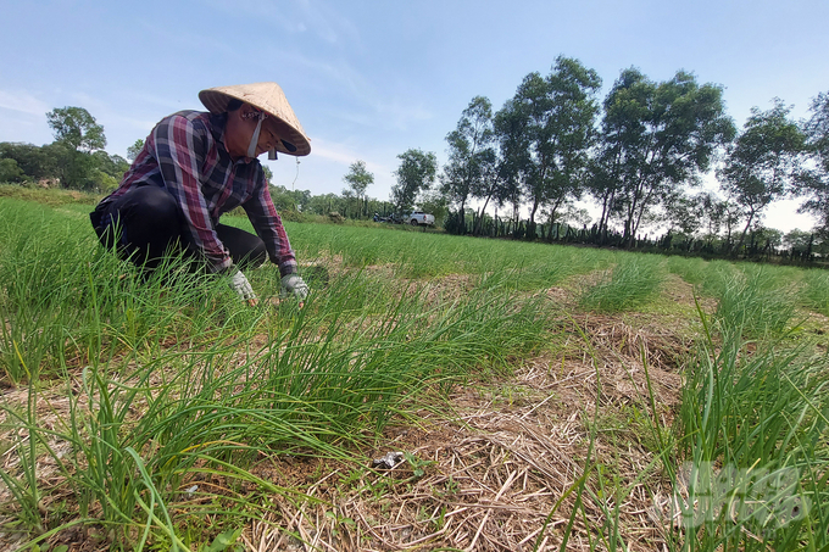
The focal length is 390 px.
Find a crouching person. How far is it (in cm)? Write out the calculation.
Position in the image: (210, 188)
Edges: (142, 266), (285, 100)
Span in pixels = sqrt((285 - 142)^2 + (266 - 100)^2) = 219 px
True span: about 74.8 cm
Distance = focal length * true span / span in pixels = 390 * 74.8 / 219 = 133.2 cm
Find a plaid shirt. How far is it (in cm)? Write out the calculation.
Position in the image: (209, 184)
Edges: (150, 133), (294, 267)
Span in pixels = sqrt((294 - 150)^2 + (267 - 133)^2) = 197 px
True span: about 67.2 cm
Distance = focal length * true span / span in pixels = 390 * 67.2 / 197 = 133.0 cm
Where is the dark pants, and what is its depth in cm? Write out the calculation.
Position in the image: (163, 230)
Edges: (89, 215), (266, 254)
Span in pixels = sqrt((266 - 89)^2 + (254 - 215)^2) = 181 px
True span: about 59.0 cm
Distance = focal length * true span / span in pixels = 390 * 59.0 / 181 = 127.1 cm
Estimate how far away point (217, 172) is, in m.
1.393
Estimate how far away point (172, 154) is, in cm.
125.0
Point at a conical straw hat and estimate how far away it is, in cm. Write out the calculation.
Position in the image: (265, 104)
Edges: (209, 88), (310, 140)
Span in pixels = sqrt((310 - 209)^2 + (140 - 88)^2) = 114 px
True span: about 39.8 cm
Distance = focal length * true span / span in pixels = 390 * 39.8 / 114 = 136.2 cm
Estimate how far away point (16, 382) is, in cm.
75.6
